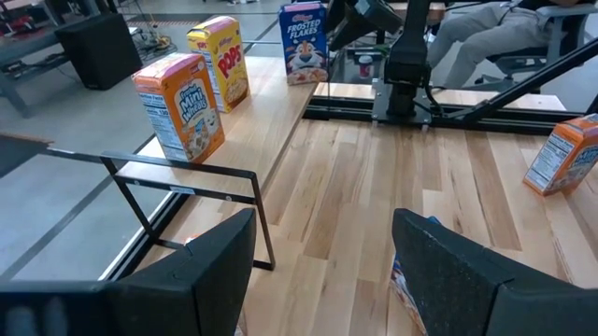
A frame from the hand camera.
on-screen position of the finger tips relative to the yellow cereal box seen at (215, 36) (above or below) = below
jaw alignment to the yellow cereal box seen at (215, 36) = left by 13.1 cm, up by 8.8 cm
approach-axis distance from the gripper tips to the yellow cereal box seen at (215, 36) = 36.0 cm
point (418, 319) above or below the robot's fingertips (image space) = below
